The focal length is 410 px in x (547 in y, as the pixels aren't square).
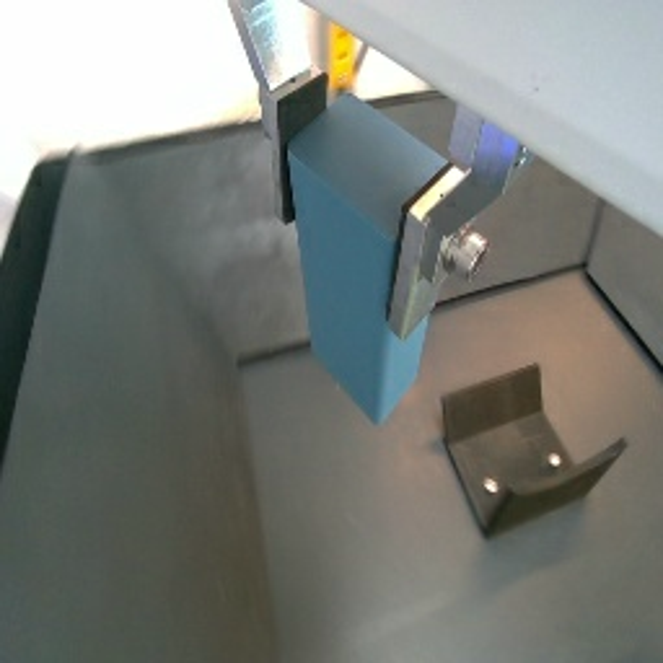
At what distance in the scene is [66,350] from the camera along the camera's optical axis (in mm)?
309

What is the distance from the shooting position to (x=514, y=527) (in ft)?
1.278

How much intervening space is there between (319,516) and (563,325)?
0.372m

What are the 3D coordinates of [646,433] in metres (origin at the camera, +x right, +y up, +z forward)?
(0.358, -0.083, 0.446)

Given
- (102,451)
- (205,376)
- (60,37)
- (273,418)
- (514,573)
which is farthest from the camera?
(60,37)

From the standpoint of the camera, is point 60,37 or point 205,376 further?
point 60,37

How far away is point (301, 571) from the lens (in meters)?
0.371

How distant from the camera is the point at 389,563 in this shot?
1.229 ft

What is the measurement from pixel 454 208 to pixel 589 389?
1.548 ft

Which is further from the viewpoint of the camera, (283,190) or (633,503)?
(633,503)

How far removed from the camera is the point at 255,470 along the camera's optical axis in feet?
1.386

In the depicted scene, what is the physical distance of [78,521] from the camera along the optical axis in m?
0.259

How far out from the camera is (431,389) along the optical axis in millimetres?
474

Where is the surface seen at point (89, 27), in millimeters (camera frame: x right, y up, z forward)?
(-287, 283, 492)

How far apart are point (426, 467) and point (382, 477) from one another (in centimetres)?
4.8

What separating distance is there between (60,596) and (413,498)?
0.978ft

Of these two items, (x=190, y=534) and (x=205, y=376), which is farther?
(x=205, y=376)

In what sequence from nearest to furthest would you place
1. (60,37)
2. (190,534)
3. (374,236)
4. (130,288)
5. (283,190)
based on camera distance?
(374,236) < (283,190) < (190,534) < (130,288) < (60,37)

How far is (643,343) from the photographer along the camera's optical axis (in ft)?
1.674

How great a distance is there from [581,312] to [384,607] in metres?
0.400

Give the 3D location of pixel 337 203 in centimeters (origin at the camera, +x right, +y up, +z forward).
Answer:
(0.5, 3.2, 13.0)

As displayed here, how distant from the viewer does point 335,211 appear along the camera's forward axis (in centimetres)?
13.4

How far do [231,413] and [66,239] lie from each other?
19.7 cm
